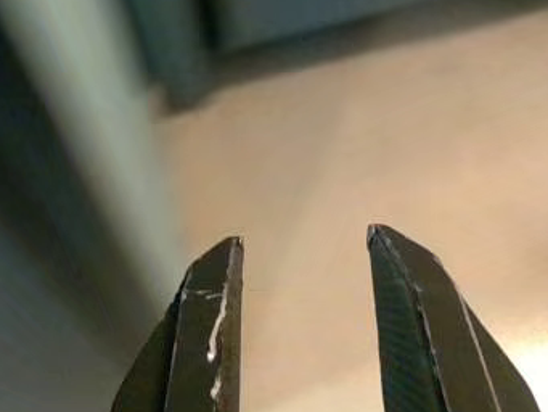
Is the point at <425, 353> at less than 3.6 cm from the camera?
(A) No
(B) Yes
(A)
